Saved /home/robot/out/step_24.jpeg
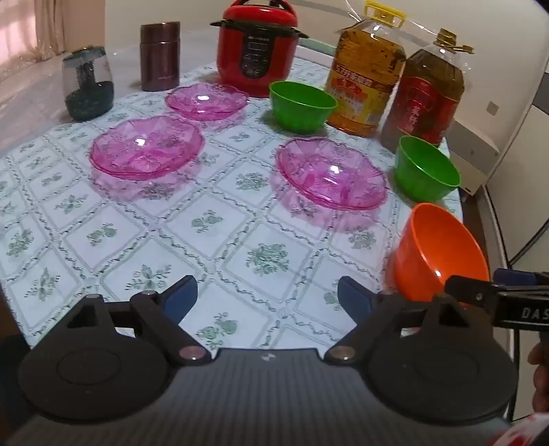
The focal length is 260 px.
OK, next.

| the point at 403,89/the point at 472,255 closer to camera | the point at 472,255 |
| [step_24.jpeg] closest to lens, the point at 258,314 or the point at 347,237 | the point at 258,314 |
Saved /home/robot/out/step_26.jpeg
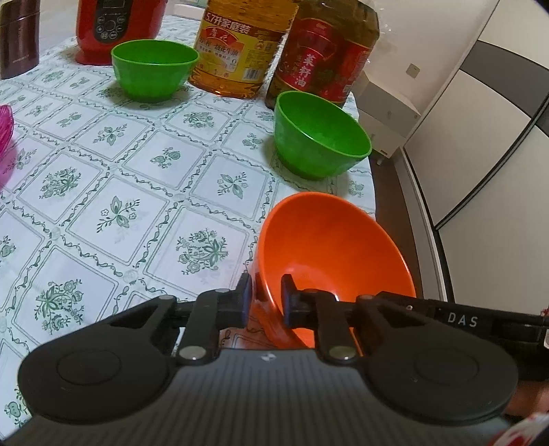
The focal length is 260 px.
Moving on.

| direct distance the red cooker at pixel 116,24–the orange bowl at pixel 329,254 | 548 millimetres |
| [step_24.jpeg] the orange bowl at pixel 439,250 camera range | 315 millimetres |
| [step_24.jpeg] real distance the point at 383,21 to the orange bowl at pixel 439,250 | 512 millimetres |
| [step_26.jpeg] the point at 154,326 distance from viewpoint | 71 millimetres |
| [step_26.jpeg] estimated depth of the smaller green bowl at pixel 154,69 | 285 millimetres |
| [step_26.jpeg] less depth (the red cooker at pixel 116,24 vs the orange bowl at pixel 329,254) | the orange bowl |
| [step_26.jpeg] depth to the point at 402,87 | 1500 millimetres |
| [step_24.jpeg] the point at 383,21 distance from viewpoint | 419 millimetres |
